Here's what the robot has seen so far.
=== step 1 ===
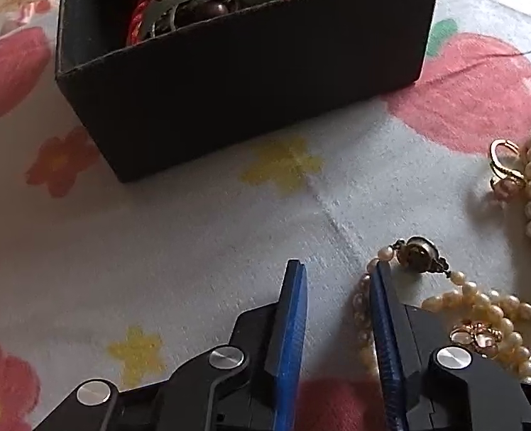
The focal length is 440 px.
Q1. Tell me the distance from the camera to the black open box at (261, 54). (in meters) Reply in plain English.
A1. The black open box at (261, 54) sits about 0.128 m away.

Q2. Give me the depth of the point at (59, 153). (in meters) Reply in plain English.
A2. The point at (59, 153) sits about 0.171 m away.

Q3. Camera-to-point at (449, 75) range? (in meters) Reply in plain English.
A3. It's roughly 0.167 m from the lens.

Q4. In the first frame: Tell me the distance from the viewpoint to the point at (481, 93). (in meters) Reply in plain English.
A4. It's 0.161 m away.

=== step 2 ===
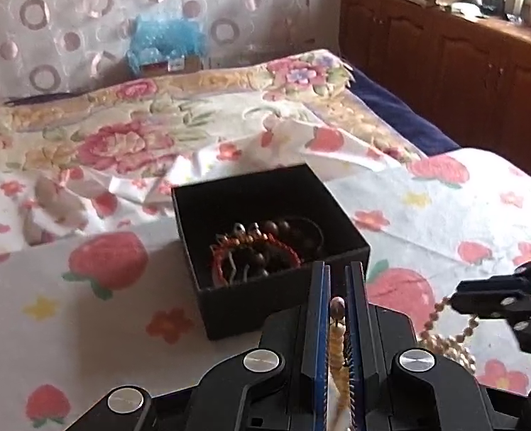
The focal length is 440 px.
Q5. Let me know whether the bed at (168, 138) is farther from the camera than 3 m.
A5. No

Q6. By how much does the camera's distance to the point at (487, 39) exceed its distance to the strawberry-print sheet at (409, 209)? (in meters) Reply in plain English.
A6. The point at (487, 39) sits 0.937 m further back.

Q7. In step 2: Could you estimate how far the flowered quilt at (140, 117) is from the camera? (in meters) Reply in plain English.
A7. Depth: 1.245 m.

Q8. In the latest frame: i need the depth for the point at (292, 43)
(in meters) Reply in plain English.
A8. Looks like 2.204 m.

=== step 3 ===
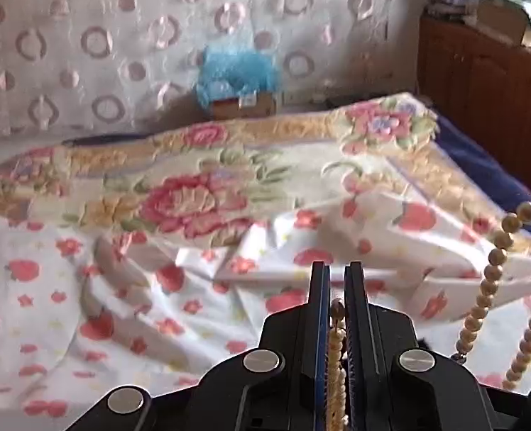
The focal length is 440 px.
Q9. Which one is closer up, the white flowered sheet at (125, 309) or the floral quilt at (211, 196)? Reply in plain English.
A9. I'd say the white flowered sheet.

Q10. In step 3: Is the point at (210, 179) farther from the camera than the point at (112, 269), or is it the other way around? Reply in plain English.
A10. The point at (210, 179), I'd say.

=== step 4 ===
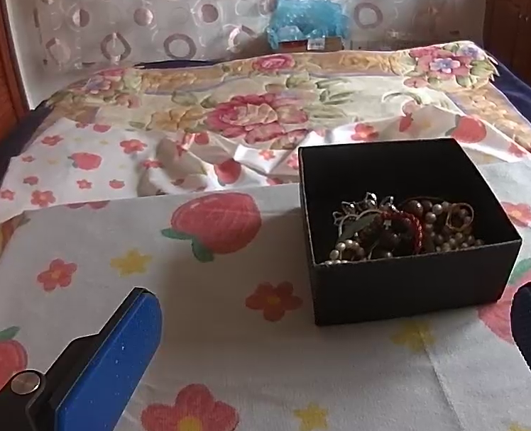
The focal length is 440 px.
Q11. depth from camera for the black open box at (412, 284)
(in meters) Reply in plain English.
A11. About 0.242 m.

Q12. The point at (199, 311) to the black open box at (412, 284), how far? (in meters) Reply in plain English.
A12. Roughly 0.139 m.

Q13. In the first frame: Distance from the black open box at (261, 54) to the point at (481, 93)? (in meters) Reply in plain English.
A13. Close to 0.097 m.

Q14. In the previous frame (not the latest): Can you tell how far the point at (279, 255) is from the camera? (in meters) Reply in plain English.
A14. Roughly 0.892 m.

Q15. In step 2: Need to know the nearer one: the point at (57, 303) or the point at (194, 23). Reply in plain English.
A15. The point at (57, 303) is nearer.

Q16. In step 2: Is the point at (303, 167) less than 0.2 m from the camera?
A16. No

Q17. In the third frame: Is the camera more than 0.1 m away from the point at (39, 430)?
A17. Yes

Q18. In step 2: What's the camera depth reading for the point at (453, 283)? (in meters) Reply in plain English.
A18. I'd estimate 0.349 m.

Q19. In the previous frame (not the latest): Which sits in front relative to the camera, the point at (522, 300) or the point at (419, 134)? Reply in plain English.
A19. The closer one is the point at (522, 300).

